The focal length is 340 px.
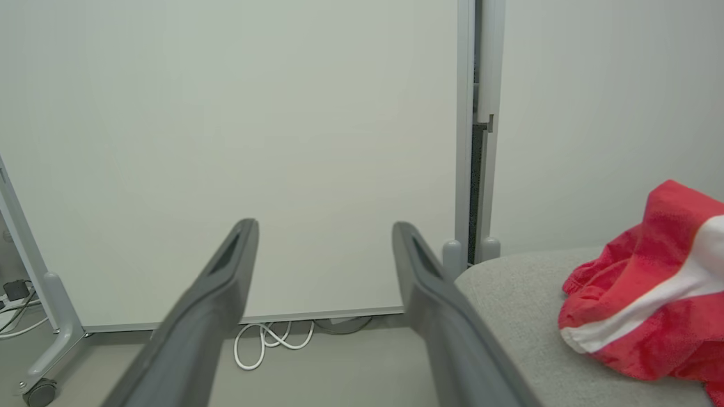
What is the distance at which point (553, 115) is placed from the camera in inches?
26.57

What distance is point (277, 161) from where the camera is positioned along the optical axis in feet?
2.23

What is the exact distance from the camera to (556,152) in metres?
0.70

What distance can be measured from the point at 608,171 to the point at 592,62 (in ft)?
0.72

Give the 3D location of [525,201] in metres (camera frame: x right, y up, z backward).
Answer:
(0.336, 0.004, -0.740)

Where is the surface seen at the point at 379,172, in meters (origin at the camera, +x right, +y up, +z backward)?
(0.032, 0.061, -0.702)

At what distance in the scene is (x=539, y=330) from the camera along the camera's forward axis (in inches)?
13.44

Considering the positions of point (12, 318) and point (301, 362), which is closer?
point (301, 362)

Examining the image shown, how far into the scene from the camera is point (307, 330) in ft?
2.84

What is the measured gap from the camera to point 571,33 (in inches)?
24.53

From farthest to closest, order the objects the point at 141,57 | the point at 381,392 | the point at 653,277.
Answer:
1. the point at 381,392
2. the point at 141,57
3. the point at 653,277

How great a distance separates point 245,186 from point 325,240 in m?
0.21

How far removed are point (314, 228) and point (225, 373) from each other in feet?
1.30

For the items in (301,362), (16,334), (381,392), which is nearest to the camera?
(381,392)

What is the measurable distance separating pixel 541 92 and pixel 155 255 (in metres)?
0.87

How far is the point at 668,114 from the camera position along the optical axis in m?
0.68

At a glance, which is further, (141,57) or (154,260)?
(154,260)

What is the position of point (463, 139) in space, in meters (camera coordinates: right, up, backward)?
(0.194, 0.124, -0.689)

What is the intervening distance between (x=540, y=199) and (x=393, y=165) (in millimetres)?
313

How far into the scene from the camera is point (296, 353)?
0.80 metres

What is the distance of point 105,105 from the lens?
623 mm

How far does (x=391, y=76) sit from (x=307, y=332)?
636 mm
